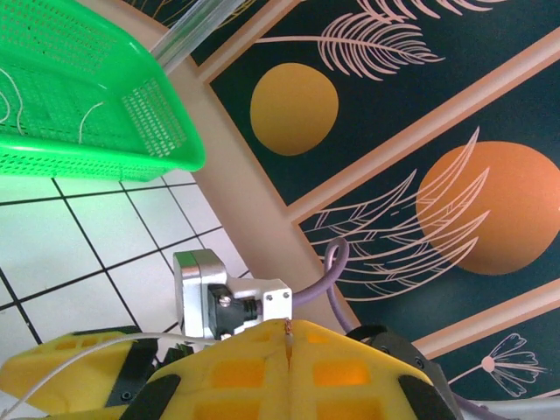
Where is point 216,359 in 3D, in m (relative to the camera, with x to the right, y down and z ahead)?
(-0.013, 0.030, 0.071)

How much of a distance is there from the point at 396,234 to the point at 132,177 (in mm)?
464

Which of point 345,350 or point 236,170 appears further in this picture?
point 236,170

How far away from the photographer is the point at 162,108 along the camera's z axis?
573 millimetres

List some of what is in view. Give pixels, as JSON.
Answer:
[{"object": "whitish strand", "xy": [84, 353]}]

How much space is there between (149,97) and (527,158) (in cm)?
63.5

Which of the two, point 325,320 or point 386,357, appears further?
point 325,320

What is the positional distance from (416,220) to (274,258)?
11.35 inches

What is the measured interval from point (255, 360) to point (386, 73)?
64.2cm

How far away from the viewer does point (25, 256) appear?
1.097ft

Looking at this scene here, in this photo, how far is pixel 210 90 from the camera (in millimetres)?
726

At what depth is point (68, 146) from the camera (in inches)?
12.62

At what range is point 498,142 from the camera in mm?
572

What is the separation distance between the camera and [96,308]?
0.37 metres

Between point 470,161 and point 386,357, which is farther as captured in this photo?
point 470,161

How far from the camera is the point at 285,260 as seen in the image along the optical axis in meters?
0.71

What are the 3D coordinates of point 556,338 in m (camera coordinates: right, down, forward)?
(0.470, 0.213, 0.580)

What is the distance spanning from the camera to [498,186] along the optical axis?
1.904ft
